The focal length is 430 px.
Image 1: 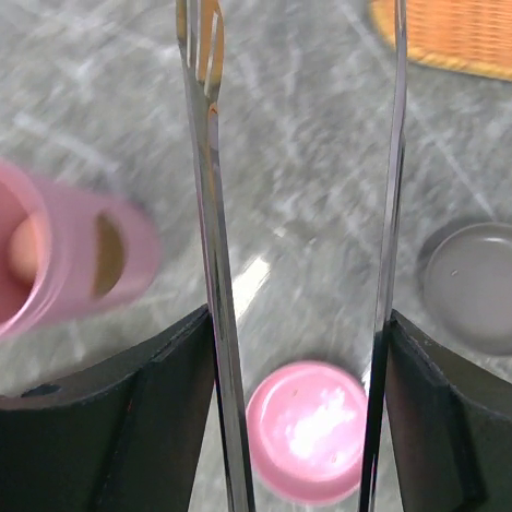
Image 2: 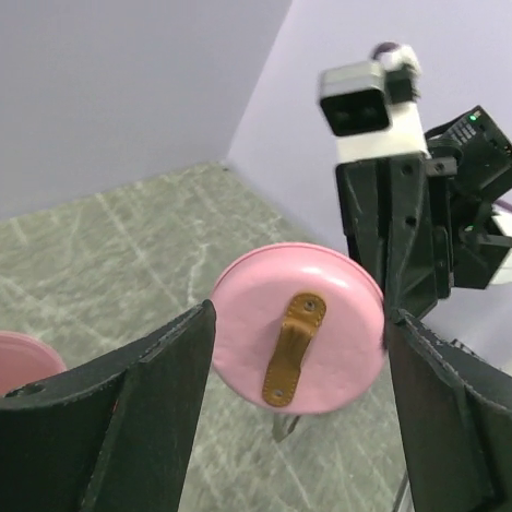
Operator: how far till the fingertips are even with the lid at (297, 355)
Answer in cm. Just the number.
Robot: 2.4
